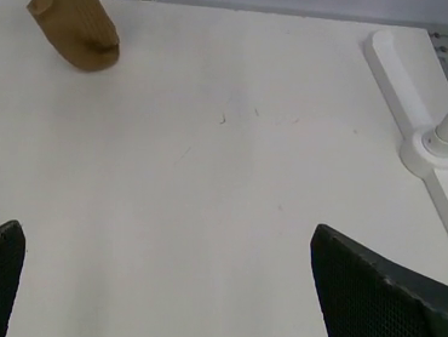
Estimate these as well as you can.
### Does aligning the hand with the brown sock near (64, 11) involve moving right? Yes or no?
No

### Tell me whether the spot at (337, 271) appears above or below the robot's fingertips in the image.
Below

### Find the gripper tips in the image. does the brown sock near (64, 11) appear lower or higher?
Higher

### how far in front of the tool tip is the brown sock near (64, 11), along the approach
13.5 inches

